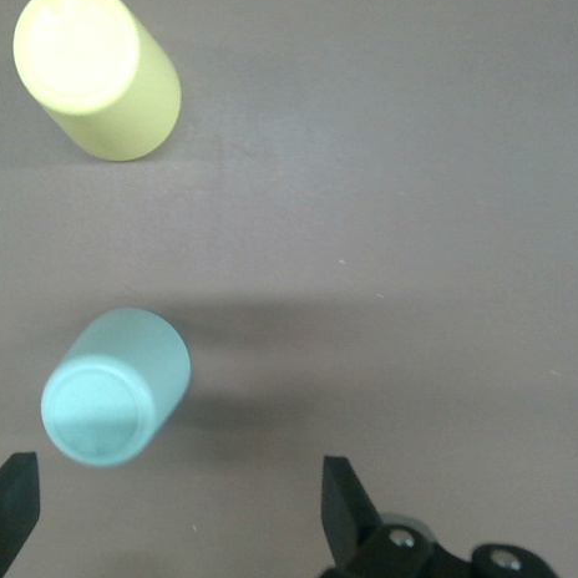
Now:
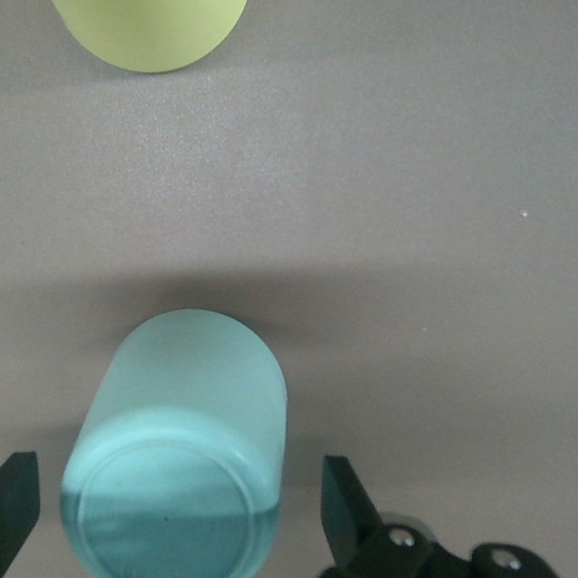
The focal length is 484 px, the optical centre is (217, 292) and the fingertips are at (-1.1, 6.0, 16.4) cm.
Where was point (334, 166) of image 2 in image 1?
[224, 224]
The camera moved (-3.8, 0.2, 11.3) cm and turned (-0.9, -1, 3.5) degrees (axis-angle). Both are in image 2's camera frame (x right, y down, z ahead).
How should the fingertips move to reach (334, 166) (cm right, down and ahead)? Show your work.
Same point in image 1: (224, 224)
Lens distortion: small
With the camera's turn undone = (224, 224) rotated by (0.9, 1, -3.5) degrees = (228, 216)
Parallax in x = 228 - 334 = -106 px
Pixels from centre = 228 - 217 = 11 px
Depth = (focal length · move right - pixels from centre · move ahead) / parallax = (484 · (-3.8) - 11 · 11.3) / (-106) = (-1839.2 - 124.3) / (-106) = -1963.5 / (-106) = 18.5 cm
Right of the camera = (x - centre x) · depth / focal length = (334 - 217) · 18.5 / 484 = 4.5 cm
Down from the camera = (y - centre y) · depth / focal length = (166 - 292) · 18.5 / 484 = -4.8 cm
Offset = (right, down, depth) - fingertips = (4.5, -4.8, 18.5) - (-1.1, 6.0, 16.4) = (5.6, -10.8, 2.1) cm
Between the fingers? no
